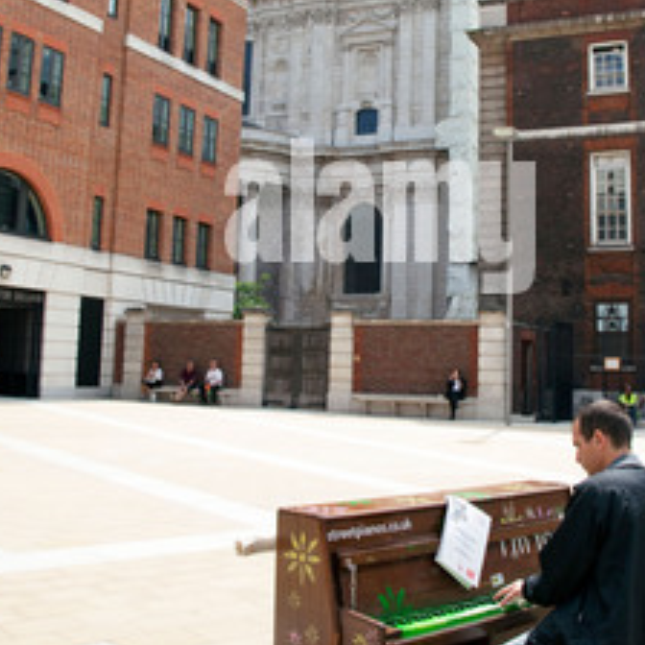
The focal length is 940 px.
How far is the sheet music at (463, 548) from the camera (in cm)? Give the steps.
Endpoints: (471, 502), (456, 582)
True size ≈ 33.3 cm
Size in pixels = sqrt((471 - 456)^2 + (582 - 502)^2) = 81 px
Distance from the camera = focal length * true size / size in pixels = 940 * 33.3 / 81 = 386.4 cm
